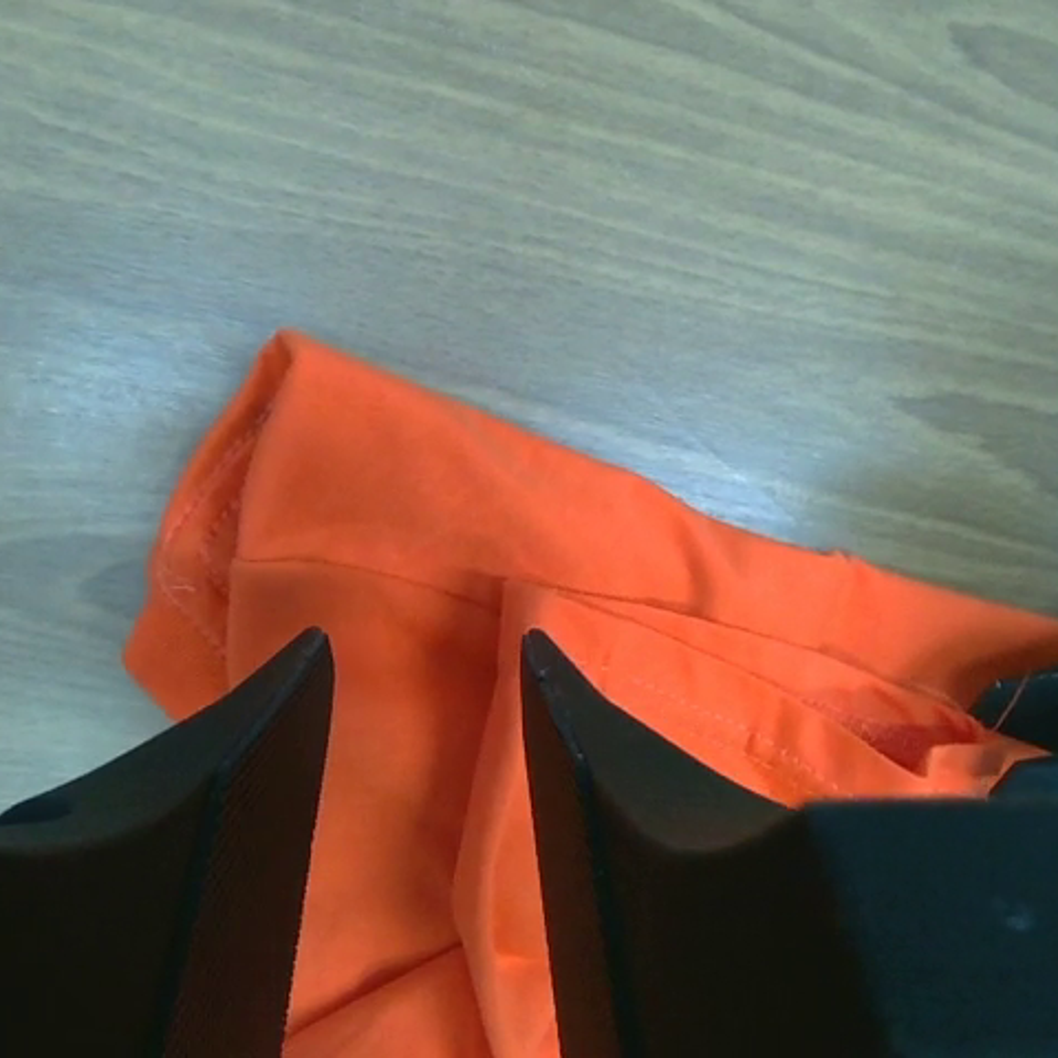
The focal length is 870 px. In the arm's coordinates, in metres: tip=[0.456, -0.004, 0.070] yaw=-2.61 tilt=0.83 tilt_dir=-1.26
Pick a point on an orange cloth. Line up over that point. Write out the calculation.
Orange cloth: pixel (355, 505)
Spot straight below the gripper: (389, 617)
Offset right in the picture ≈ -0.008 m
Offset up in the picture ≈ 0.024 m
Picture right, in the arm's axes = (cos(yaw), sin(yaw)) = (cos(-2.61), sin(-2.61)) = (-0.862, -0.507)
Picture up, in the arm's axes = (-sin(yaw), cos(yaw)) = (0.507, -0.862)
Move = offset right × picture right + offset up × picture up = -0.008 × (-0.862, -0.507) + 0.024 × (0.507, -0.862) = (0.019, -0.017) m
Target = tip + move = (0.456, -0.004) + (0.019, -0.017) = (0.475, -0.021) m
Distance to move = √(0.019² + (-0.017)²) = 0.025 m
Lined up to begin with (within 0.02 m)? 0.025 ≥ 0.02, so no
